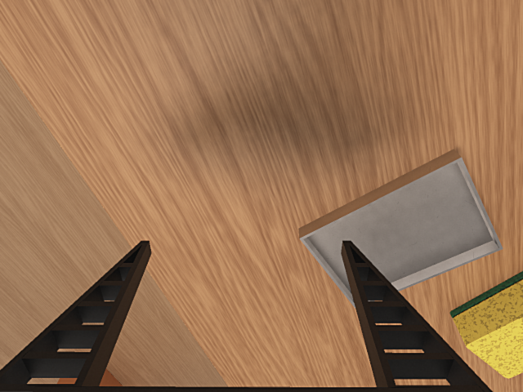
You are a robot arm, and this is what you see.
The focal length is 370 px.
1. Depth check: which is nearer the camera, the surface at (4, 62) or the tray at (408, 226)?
The surface at (4, 62) is nearer the lens.
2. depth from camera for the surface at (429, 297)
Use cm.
That's 32.8 centimeters.
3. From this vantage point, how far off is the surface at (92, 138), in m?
Close to 0.256 meters.
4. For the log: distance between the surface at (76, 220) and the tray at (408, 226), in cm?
Around 104.7 centimeters.
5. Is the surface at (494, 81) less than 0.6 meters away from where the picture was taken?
Yes
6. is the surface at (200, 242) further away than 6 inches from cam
Yes
